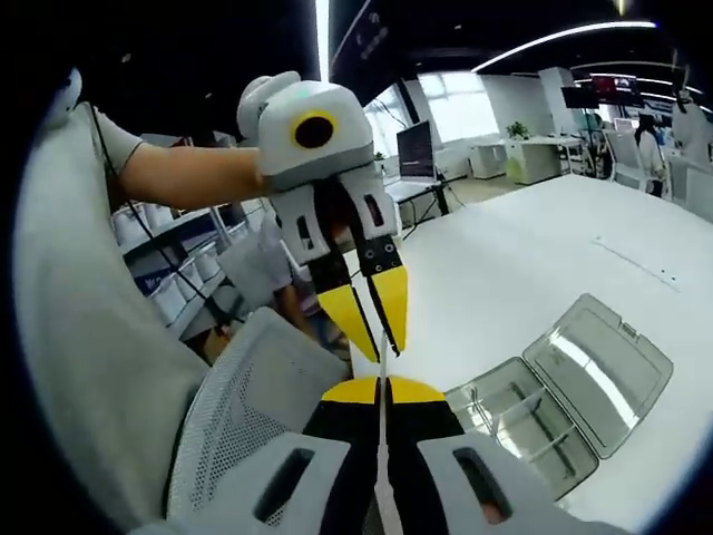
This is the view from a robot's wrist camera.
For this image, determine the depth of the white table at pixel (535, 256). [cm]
41.6cm
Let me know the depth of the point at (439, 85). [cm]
345.8cm
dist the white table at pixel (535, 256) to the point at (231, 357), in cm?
55.5cm
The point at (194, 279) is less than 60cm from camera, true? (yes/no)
No
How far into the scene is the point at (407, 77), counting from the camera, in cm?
335.4cm
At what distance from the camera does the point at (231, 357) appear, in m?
0.213m
